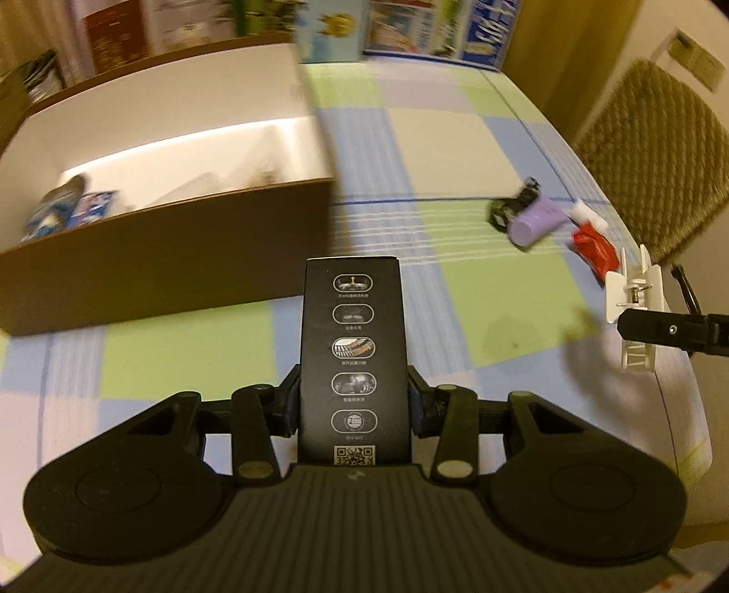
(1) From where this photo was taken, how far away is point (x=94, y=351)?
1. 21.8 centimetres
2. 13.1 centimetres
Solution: 1.
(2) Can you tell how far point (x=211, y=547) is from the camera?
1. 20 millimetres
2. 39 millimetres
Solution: 2.
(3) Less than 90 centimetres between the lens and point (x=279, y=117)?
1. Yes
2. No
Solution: 1.
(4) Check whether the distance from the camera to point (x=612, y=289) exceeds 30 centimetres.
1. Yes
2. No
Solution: 2.
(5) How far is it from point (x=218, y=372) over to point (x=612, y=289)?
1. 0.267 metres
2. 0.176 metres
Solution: 1.
